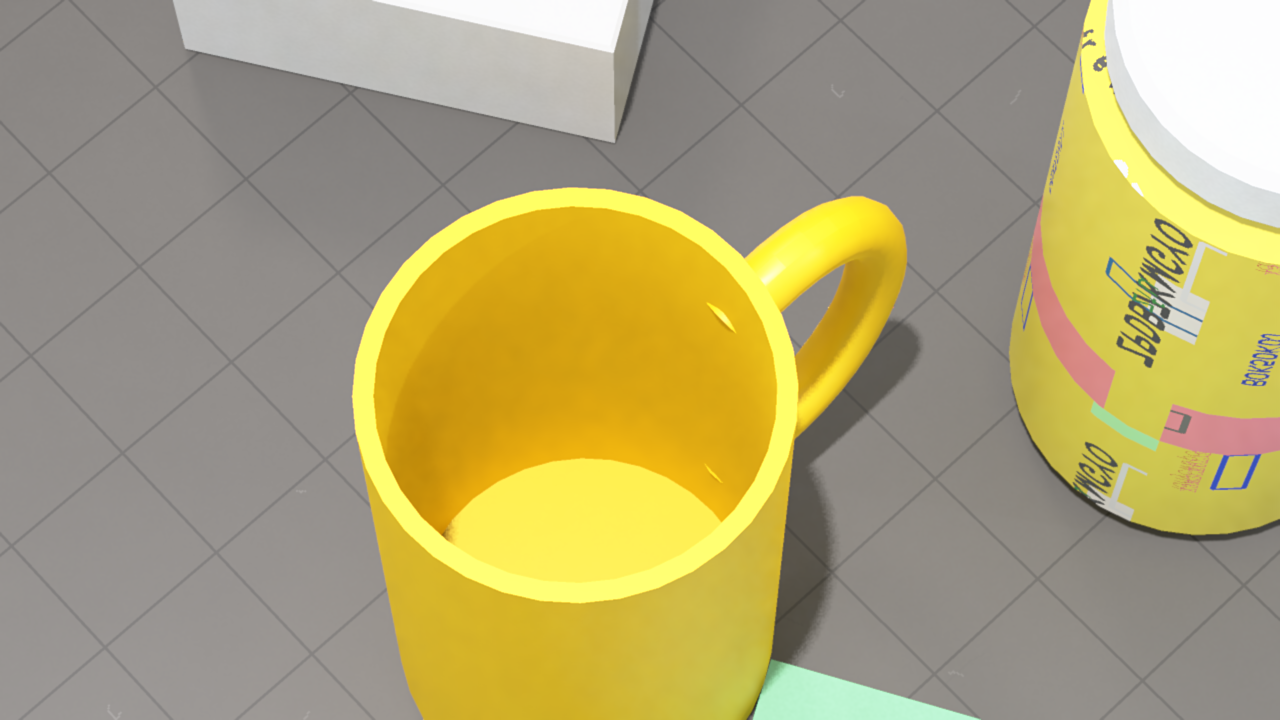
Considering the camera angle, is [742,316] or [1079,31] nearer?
[742,316]

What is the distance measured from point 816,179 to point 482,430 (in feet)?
0.300

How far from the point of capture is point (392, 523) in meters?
0.553

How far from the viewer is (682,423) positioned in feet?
2.087

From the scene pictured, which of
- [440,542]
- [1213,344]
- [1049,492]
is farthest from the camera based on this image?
[1049,492]

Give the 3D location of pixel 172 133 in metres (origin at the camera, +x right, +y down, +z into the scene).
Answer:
(-0.086, -0.042, 0.695)

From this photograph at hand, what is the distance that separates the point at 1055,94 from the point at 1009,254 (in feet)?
0.111

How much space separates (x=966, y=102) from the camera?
27.45 inches

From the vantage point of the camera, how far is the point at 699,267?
57.1 cm

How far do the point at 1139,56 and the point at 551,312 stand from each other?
0.369ft

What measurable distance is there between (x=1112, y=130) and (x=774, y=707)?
0.139 m

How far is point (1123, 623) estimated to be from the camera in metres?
0.660

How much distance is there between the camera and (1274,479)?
2.089ft

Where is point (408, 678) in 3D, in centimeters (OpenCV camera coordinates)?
(-4.0, 5.5, 64.5)

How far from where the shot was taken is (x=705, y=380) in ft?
2.002

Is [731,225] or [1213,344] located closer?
[1213,344]

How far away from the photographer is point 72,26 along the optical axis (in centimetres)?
70.3
